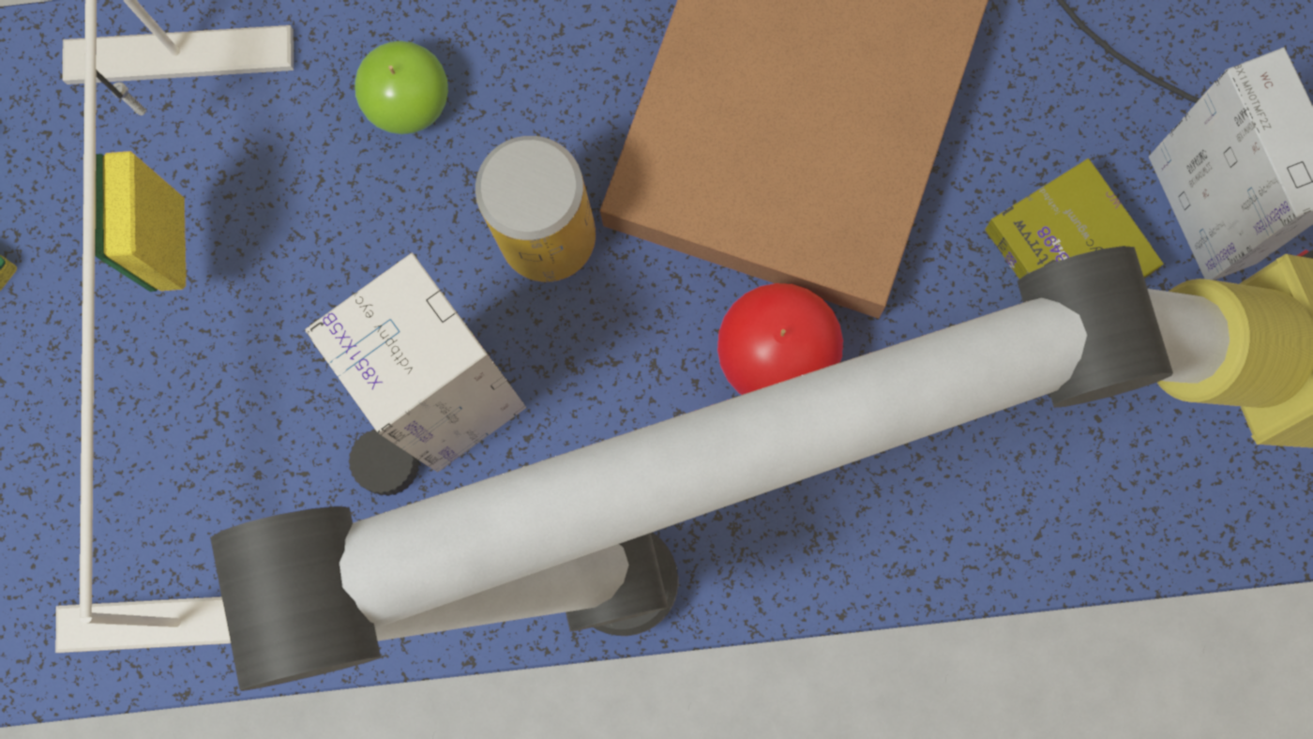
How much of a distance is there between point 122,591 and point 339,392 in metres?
0.19

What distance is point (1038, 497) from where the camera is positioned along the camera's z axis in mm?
1057

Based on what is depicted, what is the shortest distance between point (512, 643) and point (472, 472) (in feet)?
0.38

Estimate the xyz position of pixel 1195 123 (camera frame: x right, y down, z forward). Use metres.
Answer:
(0.335, -0.153, 0.999)

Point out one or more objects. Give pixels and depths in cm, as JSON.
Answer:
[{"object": "cap", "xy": [382, 465], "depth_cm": 105.0}, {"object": "box", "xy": [415, 366], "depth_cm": 88.3}]

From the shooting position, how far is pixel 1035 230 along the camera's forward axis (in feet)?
3.47

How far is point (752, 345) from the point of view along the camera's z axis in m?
1.01

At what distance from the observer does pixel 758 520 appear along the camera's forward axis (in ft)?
3.48

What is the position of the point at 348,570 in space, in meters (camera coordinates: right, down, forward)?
(-0.116, 0.076, 0.605)

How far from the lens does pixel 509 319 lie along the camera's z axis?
108.9cm

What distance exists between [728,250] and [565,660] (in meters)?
0.29

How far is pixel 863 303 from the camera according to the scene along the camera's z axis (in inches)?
41.51

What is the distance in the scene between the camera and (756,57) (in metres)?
1.07

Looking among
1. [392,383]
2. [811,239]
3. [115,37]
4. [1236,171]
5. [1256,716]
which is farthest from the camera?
[1256,716]

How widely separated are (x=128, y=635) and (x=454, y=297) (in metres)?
0.31

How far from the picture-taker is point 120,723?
1.76m

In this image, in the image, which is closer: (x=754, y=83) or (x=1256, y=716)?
(x=754, y=83)

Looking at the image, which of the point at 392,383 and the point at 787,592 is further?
the point at 787,592
